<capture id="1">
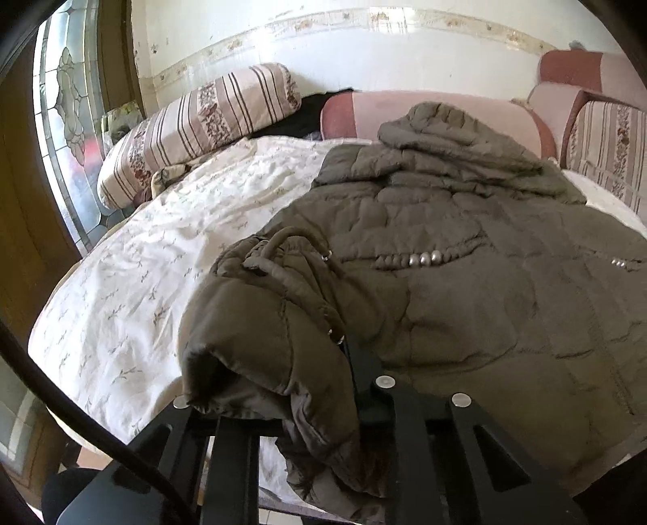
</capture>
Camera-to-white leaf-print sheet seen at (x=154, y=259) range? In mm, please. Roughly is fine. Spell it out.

Two hundred eighty-five millimetres

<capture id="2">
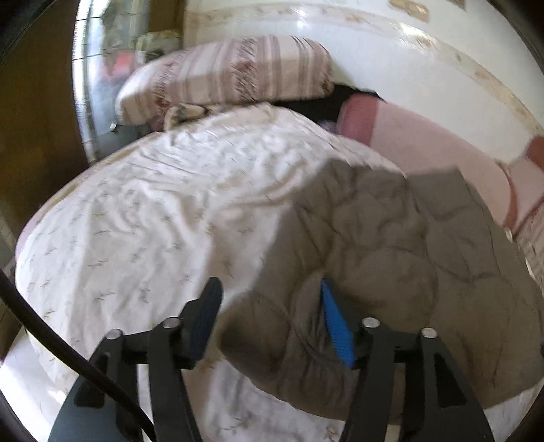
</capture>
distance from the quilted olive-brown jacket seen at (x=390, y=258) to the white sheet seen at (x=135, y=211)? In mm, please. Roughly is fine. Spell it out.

Three hundred twenty-one millimetres

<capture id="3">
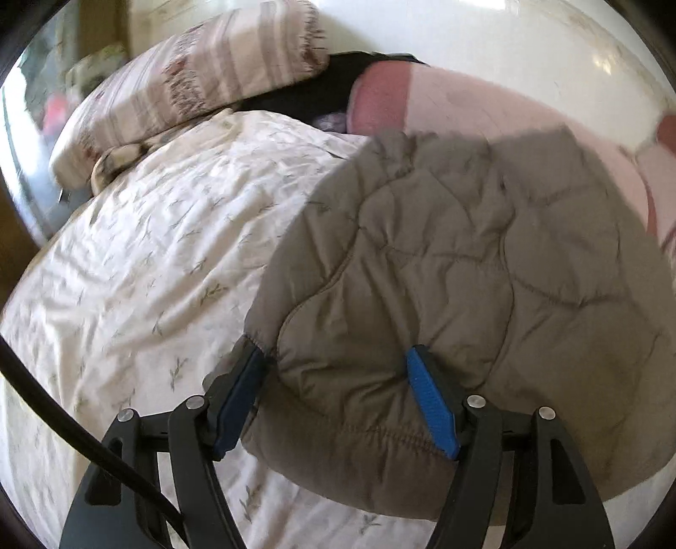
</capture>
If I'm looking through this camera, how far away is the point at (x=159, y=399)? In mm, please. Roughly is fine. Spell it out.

One hundred thirty-four millimetres

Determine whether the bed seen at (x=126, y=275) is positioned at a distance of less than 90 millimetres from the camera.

No

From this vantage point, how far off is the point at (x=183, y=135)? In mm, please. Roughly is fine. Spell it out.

Three hundred seventy millimetres

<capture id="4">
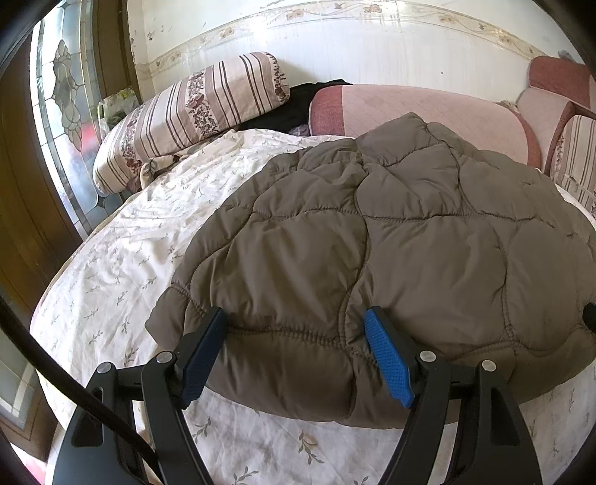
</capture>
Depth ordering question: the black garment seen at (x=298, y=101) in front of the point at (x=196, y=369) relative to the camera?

No

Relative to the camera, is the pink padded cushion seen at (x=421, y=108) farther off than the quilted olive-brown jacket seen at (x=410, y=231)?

Yes

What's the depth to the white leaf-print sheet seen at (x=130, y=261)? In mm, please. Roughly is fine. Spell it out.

Two hundred ninety-two millimetres

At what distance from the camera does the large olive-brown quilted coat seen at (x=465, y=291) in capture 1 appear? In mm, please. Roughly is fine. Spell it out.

One hundred forty millimetres

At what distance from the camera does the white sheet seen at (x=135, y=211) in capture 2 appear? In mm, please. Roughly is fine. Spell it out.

Two hundred sixty-two millimetres

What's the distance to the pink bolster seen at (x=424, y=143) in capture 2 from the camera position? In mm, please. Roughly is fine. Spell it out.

Four hundred seventy-one millimetres

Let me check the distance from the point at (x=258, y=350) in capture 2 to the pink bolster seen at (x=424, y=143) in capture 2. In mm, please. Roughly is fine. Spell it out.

Six hundred eighty-two millimetres

